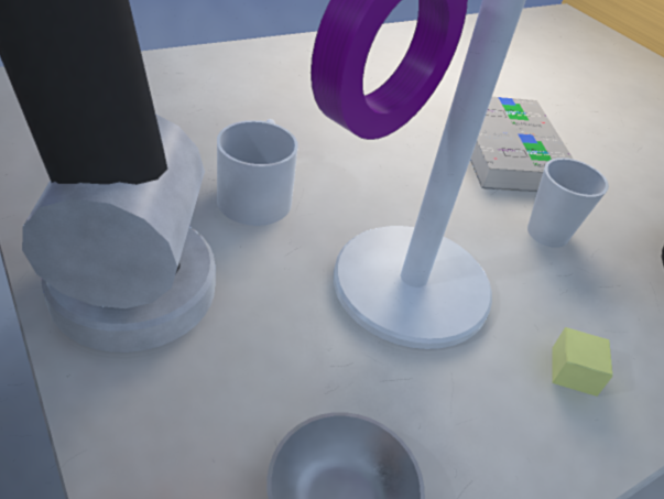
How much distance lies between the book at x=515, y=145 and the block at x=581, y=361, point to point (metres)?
Roughly 0.331 meters.
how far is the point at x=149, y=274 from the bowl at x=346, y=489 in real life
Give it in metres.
Roughly 0.209 meters.
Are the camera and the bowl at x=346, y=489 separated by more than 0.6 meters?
No.
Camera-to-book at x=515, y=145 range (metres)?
Roughly 0.744 meters.
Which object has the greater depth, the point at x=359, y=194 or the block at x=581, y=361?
The point at x=359, y=194.
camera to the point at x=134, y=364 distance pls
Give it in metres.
Roughly 0.479 meters.
